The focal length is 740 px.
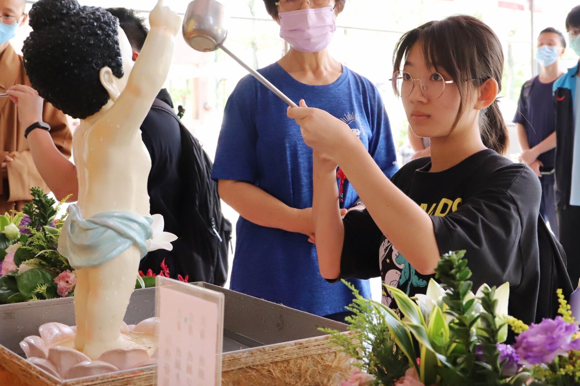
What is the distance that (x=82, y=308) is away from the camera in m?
1.02

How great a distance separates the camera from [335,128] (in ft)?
3.07

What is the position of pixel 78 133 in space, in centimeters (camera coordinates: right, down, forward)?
(-29, -8, 103)

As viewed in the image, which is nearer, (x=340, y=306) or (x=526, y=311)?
(x=526, y=311)

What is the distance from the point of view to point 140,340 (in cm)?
110

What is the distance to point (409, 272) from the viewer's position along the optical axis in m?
1.14

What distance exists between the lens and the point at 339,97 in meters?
1.57

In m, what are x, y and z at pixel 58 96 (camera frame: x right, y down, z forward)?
(-0.30, -0.13, 0.99)

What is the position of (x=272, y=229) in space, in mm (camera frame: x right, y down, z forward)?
(-35, 76, 1550)

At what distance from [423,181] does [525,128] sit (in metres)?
3.16

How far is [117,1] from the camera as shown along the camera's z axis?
486cm

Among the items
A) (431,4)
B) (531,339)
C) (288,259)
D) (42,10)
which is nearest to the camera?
(531,339)

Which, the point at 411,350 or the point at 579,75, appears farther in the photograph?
the point at 579,75

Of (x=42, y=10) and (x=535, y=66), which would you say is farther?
(x=535, y=66)

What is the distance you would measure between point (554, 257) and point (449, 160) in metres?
0.22

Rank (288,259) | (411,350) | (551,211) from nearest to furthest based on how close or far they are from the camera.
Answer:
(411,350) → (288,259) → (551,211)

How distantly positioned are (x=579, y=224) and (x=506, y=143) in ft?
6.99

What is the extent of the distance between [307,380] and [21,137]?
179cm

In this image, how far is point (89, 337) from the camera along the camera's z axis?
3.33 feet

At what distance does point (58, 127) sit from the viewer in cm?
231

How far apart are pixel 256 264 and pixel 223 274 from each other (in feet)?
0.88

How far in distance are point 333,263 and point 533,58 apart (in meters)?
5.41

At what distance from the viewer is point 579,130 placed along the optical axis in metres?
3.11
